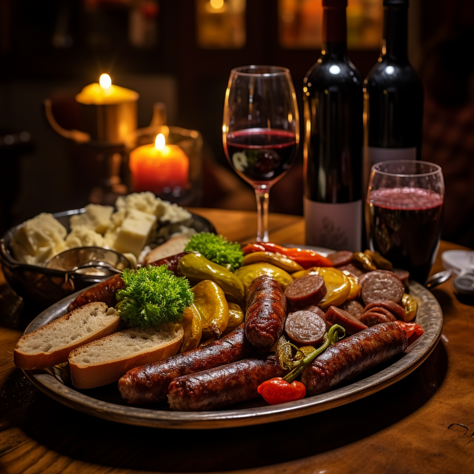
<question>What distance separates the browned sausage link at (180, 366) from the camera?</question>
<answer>82.2 centimeters</answer>
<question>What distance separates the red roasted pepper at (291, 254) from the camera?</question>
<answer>104.9 centimeters</answer>
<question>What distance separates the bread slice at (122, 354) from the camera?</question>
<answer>84.6 centimeters</answer>
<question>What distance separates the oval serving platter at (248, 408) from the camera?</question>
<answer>78.7 centimeters</answer>
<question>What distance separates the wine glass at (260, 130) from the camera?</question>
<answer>115.7 centimeters</answer>
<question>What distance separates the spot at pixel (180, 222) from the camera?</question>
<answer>121.5 centimeters</answer>
